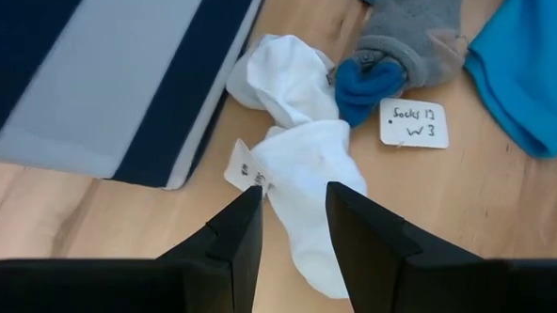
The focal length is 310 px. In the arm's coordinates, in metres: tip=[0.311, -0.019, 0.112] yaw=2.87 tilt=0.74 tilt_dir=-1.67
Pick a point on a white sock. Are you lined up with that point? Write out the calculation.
White sock: at (305, 178)
Going straight down, the gripper lands at: (306, 228)
Gap right in the image ≈ 0.001 m
Gap up in the image ≈ 0.033 m
Image right, in the arm's axes = (cos(yaw), sin(yaw)) = (cos(2.87), sin(2.87)) = (-0.963, 0.268)
Image up, in the arm's axes = (-sin(yaw), cos(yaw)) = (-0.268, -0.963)
Move = gap right × image right + gap up × image up = 0.001 × (-0.963, 0.268) + 0.033 × (-0.268, -0.963) = (-0.010, -0.032) m
Target = tip + move = (0.311, -0.019) + (-0.010, -0.032) = (0.301, -0.051) m
Length of the move = √((-0.010)² + (-0.032)²) = 0.034 m
Lined up (within 0.02 m)? 0.034 ≥ 0.02, so no
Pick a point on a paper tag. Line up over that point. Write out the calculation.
Paper tag: at (414, 123)
Going straight down, the gripper lands at: (306, 228)
Gap right in the image ≈ 0.084 m
Gap up in the image ≈ 0.078 m
Image right, in the arm's axes = (cos(yaw), sin(yaw)) = (cos(2.87), sin(2.87)) = (-0.963, 0.268)
Image up, in the arm's axes = (-sin(yaw), cos(yaw)) = (-0.268, -0.963)
Move = gap right × image right + gap up × image up = 0.084 × (-0.963, 0.268) + 0.078 × (-0.268, -0.963) = (-0.102, -0.053) m
Target = tip + move = (0.311, -0.019) + (-0.102, -0.053) = (0.209, -0.072) m
Length of the move = √((-0.102)² + (-0.053)²) = 0.115 m
Lined up already (within 0.02 m)? 0.115 ≥ 0.02, so no
